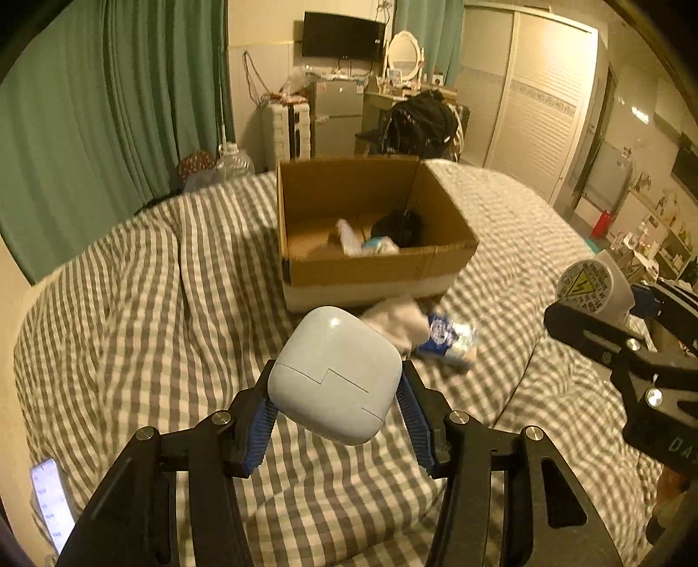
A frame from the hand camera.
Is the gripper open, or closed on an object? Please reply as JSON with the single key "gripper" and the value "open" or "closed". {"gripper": "closed"}
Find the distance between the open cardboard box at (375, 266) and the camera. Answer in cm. 25.6 centimetres
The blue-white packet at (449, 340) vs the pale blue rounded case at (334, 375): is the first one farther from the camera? yes
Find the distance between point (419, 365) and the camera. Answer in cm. 28.9 centimetres
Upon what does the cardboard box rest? The cardboard box rests on the checked bedding.
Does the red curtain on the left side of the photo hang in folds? Yes, but the curtain is green.
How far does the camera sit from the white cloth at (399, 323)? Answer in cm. 27.0 centimetres
